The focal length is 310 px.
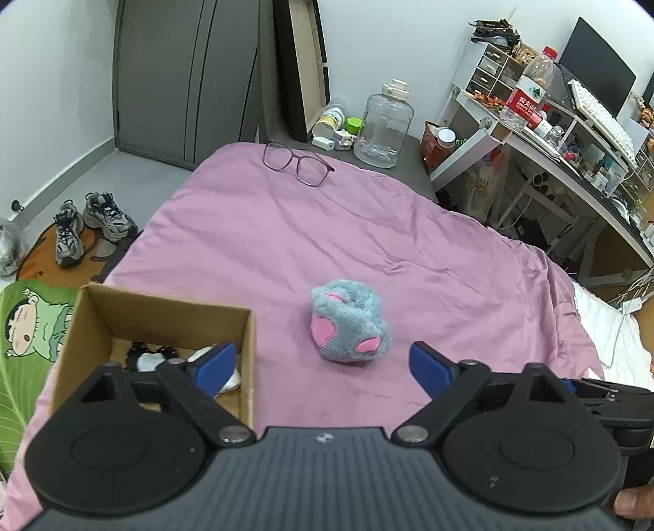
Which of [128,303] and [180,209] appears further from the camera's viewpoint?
[180,209]

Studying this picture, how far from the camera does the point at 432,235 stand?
51.8 cm

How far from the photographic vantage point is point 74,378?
16.9 centimetres

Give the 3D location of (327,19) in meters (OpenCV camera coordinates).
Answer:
(0.012, -0.828, 0.741)

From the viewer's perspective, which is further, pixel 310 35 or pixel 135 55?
pixel 135 55

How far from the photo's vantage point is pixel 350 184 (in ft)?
1.799

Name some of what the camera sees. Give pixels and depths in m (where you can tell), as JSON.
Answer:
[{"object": "pink sheet", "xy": [368, 229], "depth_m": 0.481}, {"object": "clear jug", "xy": [384, 123]}, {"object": "cardboard box", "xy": [164, 311], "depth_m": 0.229}, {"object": "crowded desk", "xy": [572, 135]}]

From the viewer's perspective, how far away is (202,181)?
0.456 metres

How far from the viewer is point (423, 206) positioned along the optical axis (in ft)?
1.833

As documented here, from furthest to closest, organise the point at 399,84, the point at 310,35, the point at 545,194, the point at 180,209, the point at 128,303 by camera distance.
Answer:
the point at 545,194 > the point at 310,35 > the point at 399,84 > the point at 180,209 > the point at 128,303

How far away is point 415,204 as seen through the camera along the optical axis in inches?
22.05

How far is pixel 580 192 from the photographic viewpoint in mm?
530

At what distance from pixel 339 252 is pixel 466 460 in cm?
39.8

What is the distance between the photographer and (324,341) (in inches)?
12.47

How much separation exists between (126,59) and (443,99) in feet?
4.356

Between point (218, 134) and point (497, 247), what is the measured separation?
109.4 centimetres

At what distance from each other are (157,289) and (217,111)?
100.3cm

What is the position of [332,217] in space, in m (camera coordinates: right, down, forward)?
(0.013, -0.087, 0.475)
